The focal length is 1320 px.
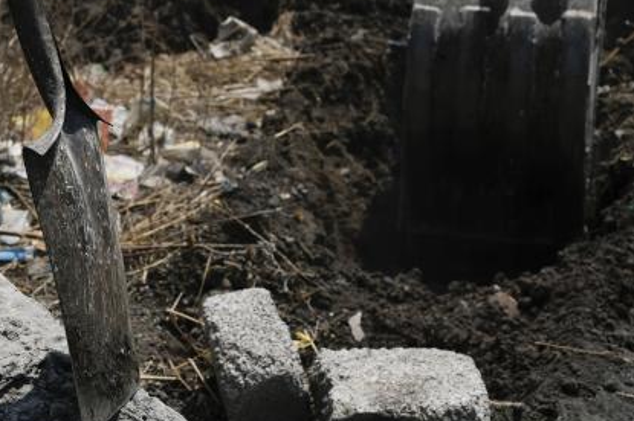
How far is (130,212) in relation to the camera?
3583 mm

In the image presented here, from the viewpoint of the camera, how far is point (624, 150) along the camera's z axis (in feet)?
13.2

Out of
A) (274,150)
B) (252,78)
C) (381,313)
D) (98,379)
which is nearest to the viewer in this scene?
(98,379)

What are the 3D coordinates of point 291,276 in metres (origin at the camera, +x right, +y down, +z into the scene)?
(-0.07, 0.16, 3.30)

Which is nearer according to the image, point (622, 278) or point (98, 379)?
point (98, 379)

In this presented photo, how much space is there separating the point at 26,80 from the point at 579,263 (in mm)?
1673

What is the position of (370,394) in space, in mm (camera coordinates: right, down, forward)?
(100, 354, 2604)

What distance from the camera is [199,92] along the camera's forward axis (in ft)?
14.9

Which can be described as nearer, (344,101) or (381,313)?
(381,313)

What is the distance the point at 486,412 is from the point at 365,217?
1.33m

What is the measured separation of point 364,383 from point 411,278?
0.77 metres

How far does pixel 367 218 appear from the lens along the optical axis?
3.86m

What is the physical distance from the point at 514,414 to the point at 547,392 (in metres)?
0.12

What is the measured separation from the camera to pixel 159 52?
195 inches

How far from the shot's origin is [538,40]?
3.28 m

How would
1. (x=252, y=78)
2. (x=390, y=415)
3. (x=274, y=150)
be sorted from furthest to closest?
(x=252, y=78) > (x=274, y=150) > (x=390, y=415)

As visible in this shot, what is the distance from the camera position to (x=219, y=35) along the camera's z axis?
16.8 ft

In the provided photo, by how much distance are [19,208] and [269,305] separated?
97cm

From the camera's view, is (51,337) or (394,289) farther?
(394,289)

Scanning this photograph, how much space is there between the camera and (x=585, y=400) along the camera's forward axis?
9.66ft

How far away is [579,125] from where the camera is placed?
10.9 feet

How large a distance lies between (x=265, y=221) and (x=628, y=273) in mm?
905

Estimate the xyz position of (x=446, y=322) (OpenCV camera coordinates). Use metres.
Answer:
(0.30, 0.26, 3.14)
